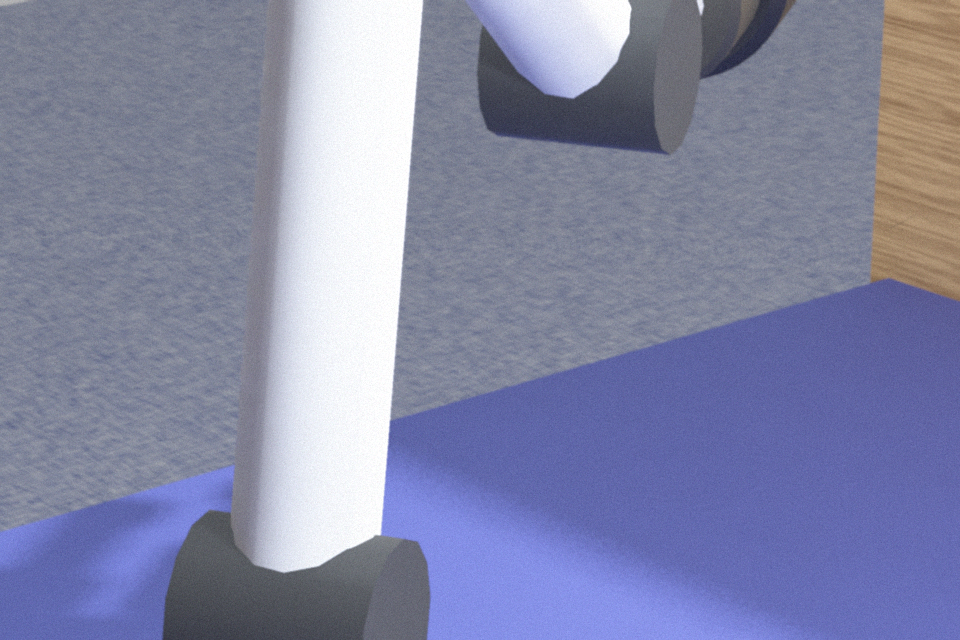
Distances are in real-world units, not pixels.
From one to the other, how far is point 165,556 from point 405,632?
37.9 centimetres

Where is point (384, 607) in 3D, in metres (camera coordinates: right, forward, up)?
(-0.026, 0.927, -0.079)

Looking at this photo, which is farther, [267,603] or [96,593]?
[96,593]

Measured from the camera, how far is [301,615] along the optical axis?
0.92 metres

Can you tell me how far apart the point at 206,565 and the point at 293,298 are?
0.08 metres

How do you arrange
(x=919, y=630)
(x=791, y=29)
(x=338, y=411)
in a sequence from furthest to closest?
(x=791, y=29) → (x=919, y=630) → (x=338, y=411)

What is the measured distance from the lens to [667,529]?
4.408ft

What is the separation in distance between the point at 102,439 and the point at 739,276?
3.347 ft

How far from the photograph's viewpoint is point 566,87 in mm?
1063

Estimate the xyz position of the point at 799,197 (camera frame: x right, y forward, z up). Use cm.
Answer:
(46.6, 494.3, 17.9)

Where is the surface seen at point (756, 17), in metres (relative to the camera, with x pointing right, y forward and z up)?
(0.097, 1.188, 0.106)

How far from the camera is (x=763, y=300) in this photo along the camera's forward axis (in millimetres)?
4497

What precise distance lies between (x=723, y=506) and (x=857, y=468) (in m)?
0.07

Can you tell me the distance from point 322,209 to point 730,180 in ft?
13.56

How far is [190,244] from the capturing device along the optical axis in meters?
4.70

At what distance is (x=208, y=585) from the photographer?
930 millimetres

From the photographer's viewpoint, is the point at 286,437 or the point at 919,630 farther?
the point at 919,630

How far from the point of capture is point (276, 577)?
92.6cm

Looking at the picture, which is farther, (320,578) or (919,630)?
(919,630)

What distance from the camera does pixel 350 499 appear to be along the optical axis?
0.93m

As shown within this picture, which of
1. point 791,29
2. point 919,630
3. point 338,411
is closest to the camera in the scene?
point 338,411

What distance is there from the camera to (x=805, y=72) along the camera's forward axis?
561.7 cm

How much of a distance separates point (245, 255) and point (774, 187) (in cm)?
83.4
